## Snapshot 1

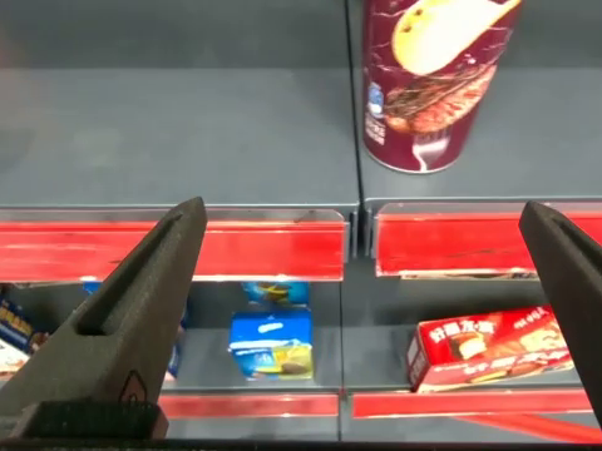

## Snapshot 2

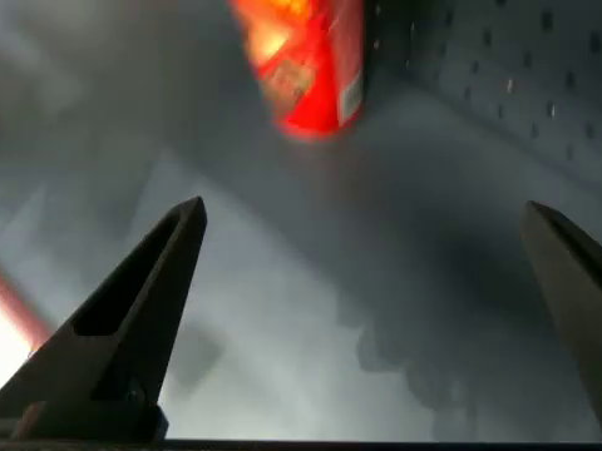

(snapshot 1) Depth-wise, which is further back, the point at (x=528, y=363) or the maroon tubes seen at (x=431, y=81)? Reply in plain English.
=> Between the point at (x=528, y=363) and the maroon tubes seen at (x=431, y=81), the more distant from the lens is the point at (x=528, y=363).
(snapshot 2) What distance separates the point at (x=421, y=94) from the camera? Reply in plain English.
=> From where the picture was taken, the point at (x=421, y=94) is about 31.1 centimetres away.
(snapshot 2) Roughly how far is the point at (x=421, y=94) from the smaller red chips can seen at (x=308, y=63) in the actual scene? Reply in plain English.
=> The vector from the point at (x=421, y=94) to the smaller red chips can seen at (x=308, y=63) has a length of 12.3 centimetres.
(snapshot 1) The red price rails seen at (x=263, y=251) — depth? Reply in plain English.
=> The red price rails seen at (x=263, y=251) sit 24.8 centimetres from the camera.
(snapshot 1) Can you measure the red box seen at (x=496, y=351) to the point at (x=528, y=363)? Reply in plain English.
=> distance from the red box seen at (x=496, y=351) to the point at (x=528, y=363) is roughly 7.0 centimetres
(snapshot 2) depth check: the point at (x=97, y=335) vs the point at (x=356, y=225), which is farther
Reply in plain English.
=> Given the point at (x=97, y=335) and the point at (x=356, y=225), the farther one from the lens is the point at (x=356, y=225).
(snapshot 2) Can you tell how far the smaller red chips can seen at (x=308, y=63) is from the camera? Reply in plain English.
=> The smaller red chips can seen at (x=308, y=63) lies at roughly 22.8 centimetres from the camera.
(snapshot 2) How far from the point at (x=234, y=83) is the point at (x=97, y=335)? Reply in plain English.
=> Measured point to point, the point at (x=97, y=335) and the point at (x=234, y=83) are 29.5 centimetres apart.
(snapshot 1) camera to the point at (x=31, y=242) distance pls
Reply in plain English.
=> The point at (x=31, y=242) appears at a camera distance of 25.4 centimetres.
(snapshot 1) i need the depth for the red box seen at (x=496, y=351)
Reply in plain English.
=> The picture puts the red box seen at (x=496, y=351) at a depth of 47.6 centimetres.
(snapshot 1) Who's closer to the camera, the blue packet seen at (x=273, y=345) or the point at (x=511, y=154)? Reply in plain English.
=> Of the two, the blue packet seen at (x=273, y=345) and the point at (x=511, y=154), the one nearest the camera is the point at (x=511, y=154).
